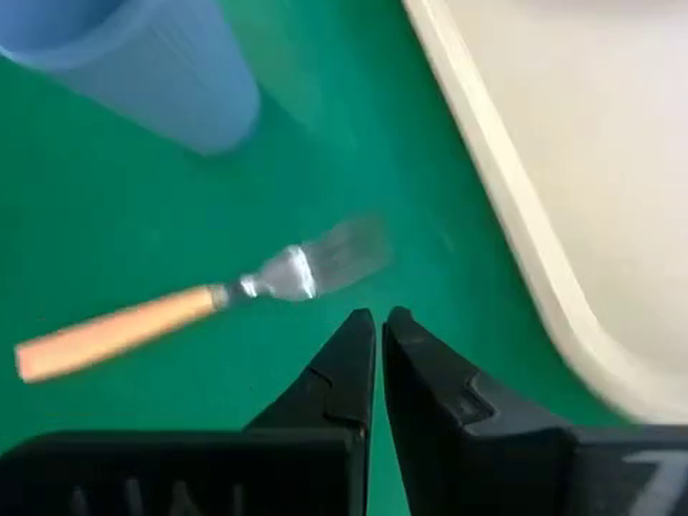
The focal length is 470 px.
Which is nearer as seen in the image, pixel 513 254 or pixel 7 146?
pixel 513 254

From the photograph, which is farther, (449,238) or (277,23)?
(277,23)

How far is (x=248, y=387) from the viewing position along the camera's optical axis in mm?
227

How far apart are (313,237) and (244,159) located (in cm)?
6.2

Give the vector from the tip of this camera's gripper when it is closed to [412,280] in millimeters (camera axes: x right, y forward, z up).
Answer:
(22, 110, 9)

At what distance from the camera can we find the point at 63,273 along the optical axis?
0.270m

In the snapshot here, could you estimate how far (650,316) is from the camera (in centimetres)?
18.7

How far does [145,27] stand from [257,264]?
0.394 ft

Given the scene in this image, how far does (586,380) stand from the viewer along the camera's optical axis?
0.564 feet

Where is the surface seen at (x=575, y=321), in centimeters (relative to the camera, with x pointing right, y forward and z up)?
(8.9, 17.7, -2.4)

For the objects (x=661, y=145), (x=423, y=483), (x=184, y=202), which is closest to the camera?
(x=423, y=483)

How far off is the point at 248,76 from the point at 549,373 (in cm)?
20.4

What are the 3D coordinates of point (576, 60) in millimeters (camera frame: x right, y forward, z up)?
(110, 219, 93)

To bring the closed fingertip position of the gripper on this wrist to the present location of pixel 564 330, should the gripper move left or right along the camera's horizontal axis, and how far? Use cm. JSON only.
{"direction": "right", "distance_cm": 7.4}

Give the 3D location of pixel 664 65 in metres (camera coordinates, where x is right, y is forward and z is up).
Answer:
(0.145, 0.208, 0.087)

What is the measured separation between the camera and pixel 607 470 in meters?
0.035

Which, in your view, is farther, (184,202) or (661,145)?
(184,202)

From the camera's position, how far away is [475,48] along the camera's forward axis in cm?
23.3

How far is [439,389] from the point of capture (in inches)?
2.63

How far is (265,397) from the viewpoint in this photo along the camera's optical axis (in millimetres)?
224

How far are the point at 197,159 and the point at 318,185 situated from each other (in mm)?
76

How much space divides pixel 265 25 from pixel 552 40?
0.518 ft

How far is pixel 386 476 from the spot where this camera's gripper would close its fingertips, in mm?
122

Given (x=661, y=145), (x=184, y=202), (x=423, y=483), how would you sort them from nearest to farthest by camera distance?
1. (x=423, y=483)
2. (x=661, y=145)
3. (x=184, y=202)

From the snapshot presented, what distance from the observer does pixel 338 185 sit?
0.783ft

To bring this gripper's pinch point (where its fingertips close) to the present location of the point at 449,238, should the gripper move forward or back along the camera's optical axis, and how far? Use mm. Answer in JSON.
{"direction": "forward", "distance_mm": 110}

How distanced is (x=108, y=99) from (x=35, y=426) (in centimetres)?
18.8
